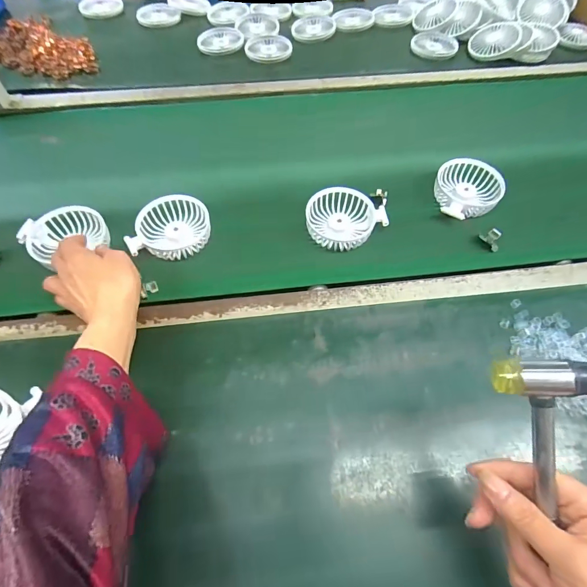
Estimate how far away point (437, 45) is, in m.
0.699
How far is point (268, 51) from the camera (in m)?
0.681
